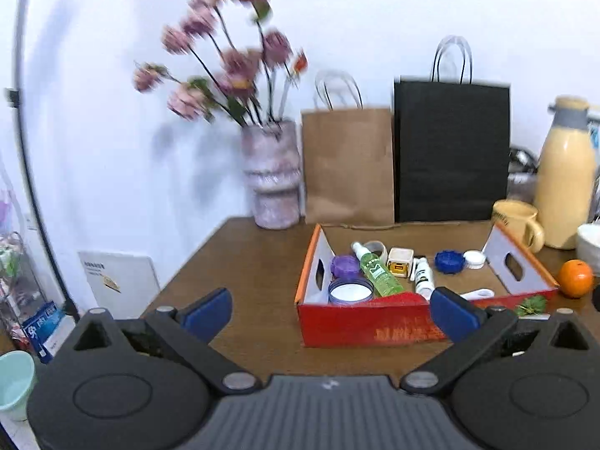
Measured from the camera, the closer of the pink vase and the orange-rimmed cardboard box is the orange-rimmed cardboard box.
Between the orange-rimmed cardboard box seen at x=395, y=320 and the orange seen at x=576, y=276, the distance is 311 millimetres.
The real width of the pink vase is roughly 123 millimetres.
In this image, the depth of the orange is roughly 369 millimetres.
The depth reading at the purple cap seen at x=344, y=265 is 504 millimetres.
